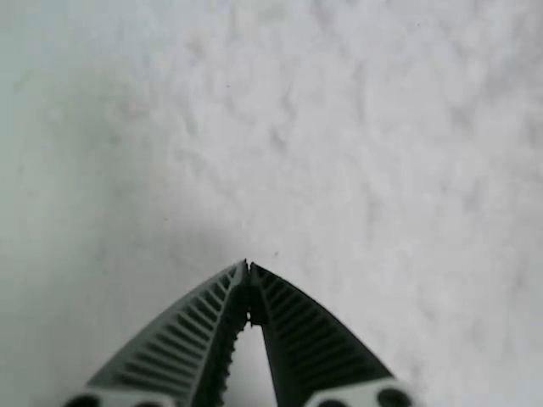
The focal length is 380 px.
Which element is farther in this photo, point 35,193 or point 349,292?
point 35,193

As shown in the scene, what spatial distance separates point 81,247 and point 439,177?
0.138 metres

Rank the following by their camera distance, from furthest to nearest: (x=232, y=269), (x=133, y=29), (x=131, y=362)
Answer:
(x=133, y=29) > (x=232, y=269) > (x=131, y=362)

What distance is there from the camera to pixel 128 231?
152 millimetres

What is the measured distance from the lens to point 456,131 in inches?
5.16

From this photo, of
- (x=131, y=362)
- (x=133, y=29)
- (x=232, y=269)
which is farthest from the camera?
(x=133, y=29)

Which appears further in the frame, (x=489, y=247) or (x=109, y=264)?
(x=109, y=264)

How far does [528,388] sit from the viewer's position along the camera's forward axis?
0.128 m

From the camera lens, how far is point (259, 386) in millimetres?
141

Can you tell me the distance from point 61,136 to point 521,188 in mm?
172

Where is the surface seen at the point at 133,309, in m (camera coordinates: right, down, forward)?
(-0.051, 0.043, 0.151)

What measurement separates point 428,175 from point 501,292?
1.79 inches

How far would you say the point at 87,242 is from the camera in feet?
0.507

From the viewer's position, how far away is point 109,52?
154 mm

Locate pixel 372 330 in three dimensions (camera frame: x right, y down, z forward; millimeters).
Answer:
(38, 46, 135)

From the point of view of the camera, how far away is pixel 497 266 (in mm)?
129

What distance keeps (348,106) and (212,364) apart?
0.314 ft

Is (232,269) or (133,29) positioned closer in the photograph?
(232,269)

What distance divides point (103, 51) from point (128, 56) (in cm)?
1.1

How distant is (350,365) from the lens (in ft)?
0.272

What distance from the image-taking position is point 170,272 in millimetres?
148

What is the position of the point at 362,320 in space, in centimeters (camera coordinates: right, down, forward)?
(3.5, 4.2, 13.6)

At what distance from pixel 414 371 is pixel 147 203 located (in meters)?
0.114
